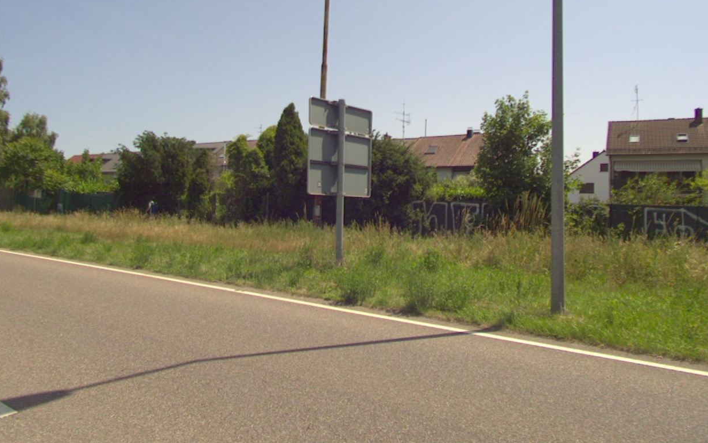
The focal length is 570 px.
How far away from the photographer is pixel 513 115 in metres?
20.3

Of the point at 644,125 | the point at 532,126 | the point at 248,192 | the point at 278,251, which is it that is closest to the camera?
the point at 278,251

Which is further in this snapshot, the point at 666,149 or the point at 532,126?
the point at 666,149

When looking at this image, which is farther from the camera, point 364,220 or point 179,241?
point 364,220

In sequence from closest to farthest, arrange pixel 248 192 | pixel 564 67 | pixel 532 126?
1. pixel 564 67
2. pixel 532 126
3. pixel 248 192

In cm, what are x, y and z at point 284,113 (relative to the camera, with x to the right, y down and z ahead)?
(-299, -450, 2416)

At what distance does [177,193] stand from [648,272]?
23660 millimetres

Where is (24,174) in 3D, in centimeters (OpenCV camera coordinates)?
(-2674, -362, 4484)

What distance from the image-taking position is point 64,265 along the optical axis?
1178 centimetres

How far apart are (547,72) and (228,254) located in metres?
9.19

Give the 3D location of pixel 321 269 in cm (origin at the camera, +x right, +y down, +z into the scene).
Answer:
(-62, 87, 1085)

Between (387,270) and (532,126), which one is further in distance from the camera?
(532,126)

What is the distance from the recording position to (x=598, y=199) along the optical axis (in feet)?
78.3

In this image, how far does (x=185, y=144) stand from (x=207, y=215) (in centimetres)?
494

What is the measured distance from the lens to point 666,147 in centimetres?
5098

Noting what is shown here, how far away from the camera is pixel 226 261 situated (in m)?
12.4

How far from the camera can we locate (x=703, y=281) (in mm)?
9109

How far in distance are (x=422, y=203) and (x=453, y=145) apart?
141 feet

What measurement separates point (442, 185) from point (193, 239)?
9.04 metres

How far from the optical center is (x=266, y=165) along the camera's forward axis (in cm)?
2561

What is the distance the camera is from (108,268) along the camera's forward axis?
11.5 meters

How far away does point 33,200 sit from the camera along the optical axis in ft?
129

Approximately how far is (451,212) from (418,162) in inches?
84.0
